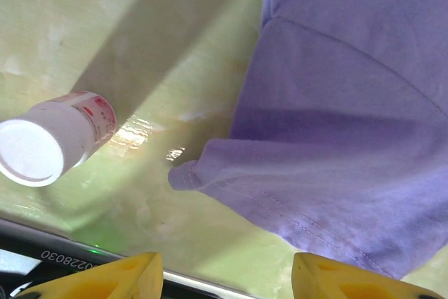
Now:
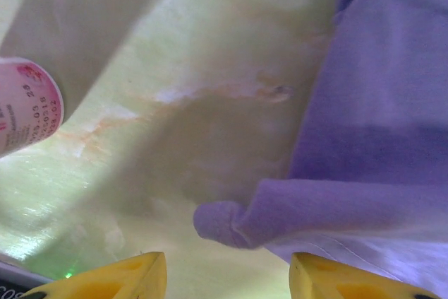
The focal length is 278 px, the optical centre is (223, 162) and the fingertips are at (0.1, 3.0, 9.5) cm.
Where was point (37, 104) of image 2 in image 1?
[107, 123]
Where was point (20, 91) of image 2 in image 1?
[100, 116]
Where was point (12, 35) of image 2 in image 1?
[83, 77]
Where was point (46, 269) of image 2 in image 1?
[89, 238]
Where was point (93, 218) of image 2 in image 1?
[128, 199]
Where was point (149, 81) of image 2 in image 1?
[175, 107]
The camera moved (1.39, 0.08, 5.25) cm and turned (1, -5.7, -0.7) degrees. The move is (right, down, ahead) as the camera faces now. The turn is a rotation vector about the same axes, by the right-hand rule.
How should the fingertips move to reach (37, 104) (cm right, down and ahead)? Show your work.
Same point in image 1: (107, 123)
Lens distortion: small
Without the rotation = (107, 123) rotated by (-1, 5.7, 0.7) degrees = (139, 128)
Parallax in x = 139 - 37 = 102 px
Pixels from centre = 139 - 223 = -84 px
Depth = (focal length * move right - pixels from centre * move ahead) / parallax = (278 * 1.39 - (-84) * 5.25) / 102 = (386.42 - (-441)) / 102 = 827.42 / 102 = 8.1 cm
Right of the camera = (x - centre x) * depth / focal length = (37 - 223) * 8.1 / 278 = -5.4 cm
Down from the camera = (y - centre y) * depth / focal length = (104 - 162) * 8.1 / 278 = -1.7 cm
From the fingertips = (right, down, depth) - fingertips = (-5.4, -1.7, 8.1) - (0.1, 3.0, 9.5) = (-5.5, -4.7, -1.4) cm
Between the fingers? no
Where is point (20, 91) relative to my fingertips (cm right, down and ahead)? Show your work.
Same point in image 1: (100, 116)
Lens distortion: small
Without the rotation = (100, 116) rotated by (-1, 5.7, 0.7) degrees = (133, 121)
Parallax in x = 133 - 20 = 113 px
Pixels from centre = 133 - 223 = -90 px
Depth = (focal length * move right - pixels from centre * move ahead) / parallax = (278 * 1.39 - (-90) * 5.25) / 113 = (386.42 - (-472.5)) / 113 = 858.92 / 113 = 7.6 cm
Right of the camera = (x - centre x) * depth / focal length = (20 - 223) * 7.6 / 278 = -5.5 cm
Down from the camera = (y - centre y) * depth / focal length = (91 - 162) * 7.6 / 278 = -1.9 cm
From the fingertips = (right, down, depth) - fingertips = (-5.5, -1.9, 7.6) - (0.1, 3.0, 9.5) = (-5.6, -4.9, -1.9) cm
Between the fingers? no
